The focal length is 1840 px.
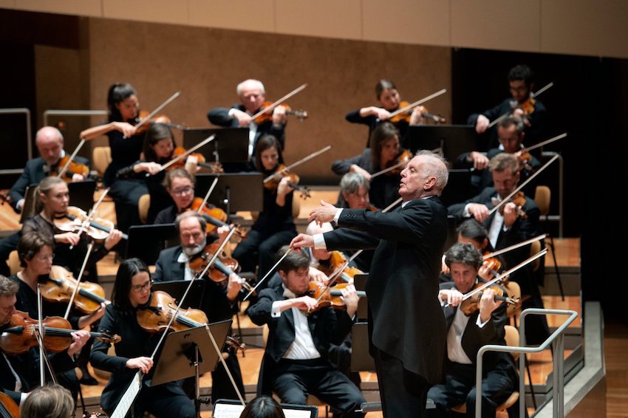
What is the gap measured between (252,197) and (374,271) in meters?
4.59

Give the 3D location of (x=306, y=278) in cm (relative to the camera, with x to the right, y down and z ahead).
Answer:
(-3, 31, 830)

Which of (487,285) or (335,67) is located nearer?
(487,285)

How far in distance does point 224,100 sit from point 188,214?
6681 mm

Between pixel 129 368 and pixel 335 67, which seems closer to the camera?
pixel 129 368

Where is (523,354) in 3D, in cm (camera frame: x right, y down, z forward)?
(77, 54, 679)

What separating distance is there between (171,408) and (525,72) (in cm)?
518

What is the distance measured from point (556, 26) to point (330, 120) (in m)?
4.56

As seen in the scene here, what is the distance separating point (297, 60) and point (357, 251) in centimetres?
646

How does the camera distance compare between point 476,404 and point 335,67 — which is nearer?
point 476,404

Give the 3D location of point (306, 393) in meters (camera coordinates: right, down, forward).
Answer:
(-0.03, 0.83, 8.23)

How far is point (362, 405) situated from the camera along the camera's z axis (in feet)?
25.7

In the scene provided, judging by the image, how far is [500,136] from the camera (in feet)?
37.7

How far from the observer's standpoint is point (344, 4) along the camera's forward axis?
40.7ft

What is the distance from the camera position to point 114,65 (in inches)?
610

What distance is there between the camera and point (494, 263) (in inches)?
350

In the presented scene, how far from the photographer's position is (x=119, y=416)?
5.66 meters

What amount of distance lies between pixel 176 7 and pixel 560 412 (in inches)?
248

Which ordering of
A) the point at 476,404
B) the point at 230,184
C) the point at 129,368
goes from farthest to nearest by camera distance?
the point at 230,184
the point at 129,368
the point at 476,404

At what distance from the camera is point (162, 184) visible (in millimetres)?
10625

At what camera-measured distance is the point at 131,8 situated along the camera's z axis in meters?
12.4

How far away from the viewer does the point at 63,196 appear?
9750 millimetres

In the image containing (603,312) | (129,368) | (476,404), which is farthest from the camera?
(603,312)
